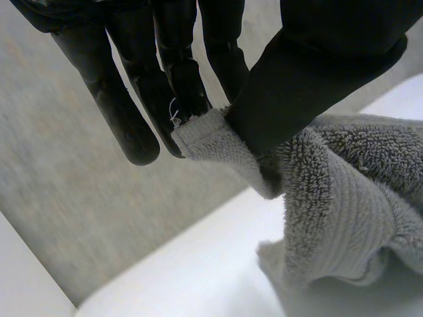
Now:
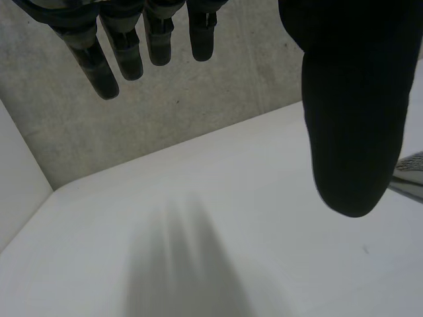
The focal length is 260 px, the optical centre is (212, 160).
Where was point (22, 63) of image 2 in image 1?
[34, 197]
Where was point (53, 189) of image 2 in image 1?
[76, 305]
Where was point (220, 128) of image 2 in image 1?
[220, 205]
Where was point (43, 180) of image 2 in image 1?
[66, 301]
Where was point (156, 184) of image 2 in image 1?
[173, 286]
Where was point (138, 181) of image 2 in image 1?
[155, 285]
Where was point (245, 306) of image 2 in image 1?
out of view
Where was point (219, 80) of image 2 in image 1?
[208, 164]
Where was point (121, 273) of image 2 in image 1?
out of view
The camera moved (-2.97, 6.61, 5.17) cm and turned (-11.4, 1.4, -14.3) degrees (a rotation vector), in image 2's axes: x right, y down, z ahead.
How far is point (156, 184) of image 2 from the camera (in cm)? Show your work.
Match in image 1: (173, 286)
Lens distortion: small
Without the rotation = (173, 286) rotated by (11.4, -1.4, 14.3) degrees = (147, 215)
Shift in y = 215 - 184 = 31 px
Pixels from centre = 215 - 160 = 55 px
Depth = (focal length * move down - pixels from centre * move ahead) / shift = (260 * 6.61 - 55 * 5.17) / 31 = (1718.6 - 284.35) / 31 = 1434.25 / 31 = 46.3 cm
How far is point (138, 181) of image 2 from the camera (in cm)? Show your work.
Match in image 1: (155, 285)
Lens distortion: small
Without the rotation = (155, 285) rotated by (11.4, -1.4, 14.3) degrees = (131, 210)
Shift in y = 210 - 181 = 29 px
Pixels from centre = 210 - 160 = 50 px
Depth = (focal length * move down - pixels from centre * move ahead) / shift = (260 * 6.61 - 50 * 5.17) / 29 = (1718.6 - 258.5) / 29 = 1460.1 / 29 = 50.3 cm
